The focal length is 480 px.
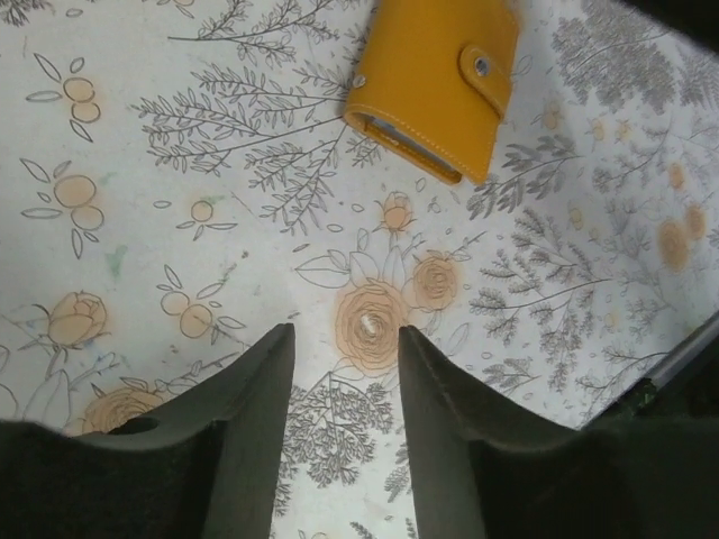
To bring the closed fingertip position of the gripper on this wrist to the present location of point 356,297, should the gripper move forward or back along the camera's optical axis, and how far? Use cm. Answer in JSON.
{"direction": "forward", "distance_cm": 6.5}

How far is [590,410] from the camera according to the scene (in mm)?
282

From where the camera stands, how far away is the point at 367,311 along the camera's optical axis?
0.709 feet

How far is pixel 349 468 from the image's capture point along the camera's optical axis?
0.20 meters

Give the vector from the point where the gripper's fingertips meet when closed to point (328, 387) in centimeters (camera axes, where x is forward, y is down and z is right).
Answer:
(5.3, 2.9, -0.9)

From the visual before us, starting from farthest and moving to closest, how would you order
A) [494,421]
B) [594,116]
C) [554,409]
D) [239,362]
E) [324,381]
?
[594,116], [554,409], [324,381], [239,362], [494,421]

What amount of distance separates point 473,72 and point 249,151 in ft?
0.38

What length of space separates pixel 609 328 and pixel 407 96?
0.20m

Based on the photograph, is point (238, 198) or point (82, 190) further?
point (238, 198)

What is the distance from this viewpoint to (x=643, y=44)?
0.36m

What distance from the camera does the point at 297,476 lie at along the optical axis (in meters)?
0.19

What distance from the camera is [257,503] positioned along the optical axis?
9.2cm

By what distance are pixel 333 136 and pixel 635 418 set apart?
25.1 centimetres

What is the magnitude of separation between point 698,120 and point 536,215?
22.2cm

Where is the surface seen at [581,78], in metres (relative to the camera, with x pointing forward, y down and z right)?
(0.317, -0.125, 0.145)

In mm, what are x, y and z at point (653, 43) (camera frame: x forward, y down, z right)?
(369, -172, 224)

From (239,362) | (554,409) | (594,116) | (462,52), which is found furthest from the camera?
(594,116)

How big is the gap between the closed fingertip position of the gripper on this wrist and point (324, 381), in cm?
6.0

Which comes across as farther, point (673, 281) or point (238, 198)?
point (673, 281)

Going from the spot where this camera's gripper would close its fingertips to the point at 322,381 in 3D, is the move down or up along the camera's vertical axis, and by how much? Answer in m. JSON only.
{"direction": "down", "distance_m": 0.026}

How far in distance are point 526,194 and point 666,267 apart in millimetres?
143

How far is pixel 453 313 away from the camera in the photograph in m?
0.24

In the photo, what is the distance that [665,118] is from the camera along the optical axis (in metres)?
0.36

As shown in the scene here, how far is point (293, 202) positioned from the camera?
0.670 feet

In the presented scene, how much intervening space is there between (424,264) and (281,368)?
0.13m

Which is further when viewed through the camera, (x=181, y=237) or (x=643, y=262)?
(x=643, y=262)

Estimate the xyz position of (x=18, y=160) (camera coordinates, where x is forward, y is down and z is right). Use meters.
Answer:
(0.157, -0.036, -0.112)
